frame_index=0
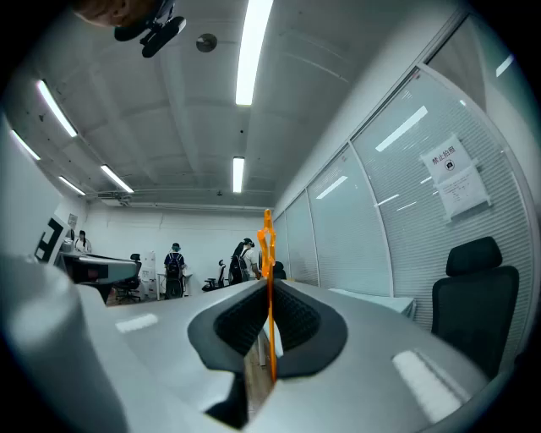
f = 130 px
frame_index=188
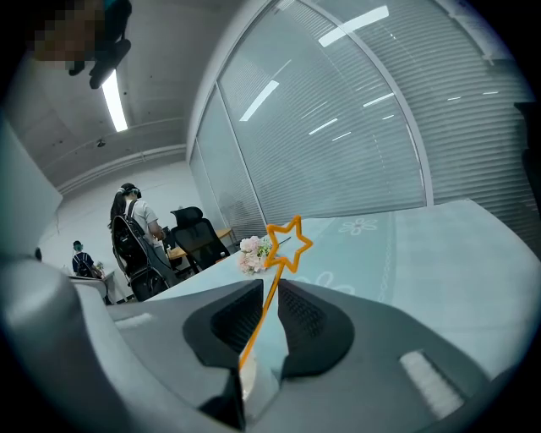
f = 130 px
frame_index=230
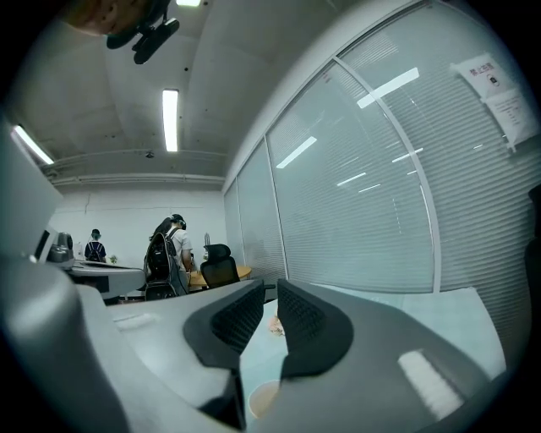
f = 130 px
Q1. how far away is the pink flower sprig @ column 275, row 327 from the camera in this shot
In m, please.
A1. 0.43m

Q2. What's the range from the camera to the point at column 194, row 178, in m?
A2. 2.71m

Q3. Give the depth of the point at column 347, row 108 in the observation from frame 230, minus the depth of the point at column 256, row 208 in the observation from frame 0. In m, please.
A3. -3.38m

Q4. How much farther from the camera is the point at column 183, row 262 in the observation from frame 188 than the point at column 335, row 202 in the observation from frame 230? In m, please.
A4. 1.77m

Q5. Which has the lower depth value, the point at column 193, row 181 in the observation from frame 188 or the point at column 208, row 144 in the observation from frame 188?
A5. the point at column 208, row 144 in the observation from frame 188

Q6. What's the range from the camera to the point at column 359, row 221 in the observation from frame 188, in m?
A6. 0.50m

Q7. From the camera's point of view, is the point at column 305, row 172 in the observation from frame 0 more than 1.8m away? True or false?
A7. true

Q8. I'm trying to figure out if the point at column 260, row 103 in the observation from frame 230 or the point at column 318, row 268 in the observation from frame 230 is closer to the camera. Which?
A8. the point at column 318, row 268 in the observation from frame 230

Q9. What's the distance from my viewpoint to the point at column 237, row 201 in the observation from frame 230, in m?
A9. 2.34m

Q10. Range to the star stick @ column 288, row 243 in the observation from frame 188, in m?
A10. 0.55m

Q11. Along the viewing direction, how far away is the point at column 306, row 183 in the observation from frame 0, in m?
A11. 2.30m

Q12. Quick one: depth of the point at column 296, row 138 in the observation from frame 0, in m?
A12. 2.67m

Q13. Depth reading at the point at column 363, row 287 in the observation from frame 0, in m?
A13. 1.06m

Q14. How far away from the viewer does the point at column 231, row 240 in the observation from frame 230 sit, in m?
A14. 2.81m

